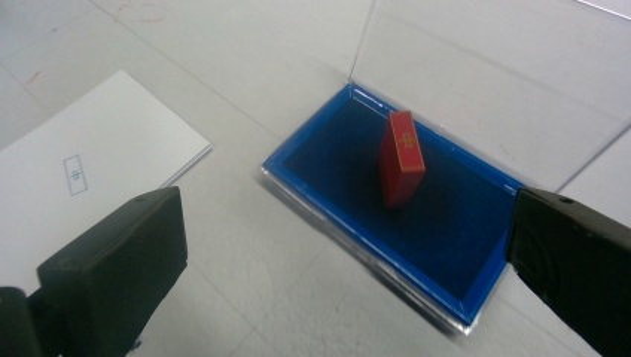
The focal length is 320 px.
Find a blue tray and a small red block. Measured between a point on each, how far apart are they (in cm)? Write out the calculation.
Blue tray: pixel (439, 229), depth ≈ 16.6 cm
Small red block: pixel (402, 158), depth ≈ 13.8 cm
Gap across the image ≈ 4.4 cm
Depth gap = 16.6 - 13.8 = 2.8 cm
Total distance = sqrt(gap across the image^2 + depth gap^2) = sqrt(4.4^2 + 2.8^2) = 5.2 cm
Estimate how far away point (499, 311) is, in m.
0.161
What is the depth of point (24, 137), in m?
0.222
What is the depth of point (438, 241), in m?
0.163
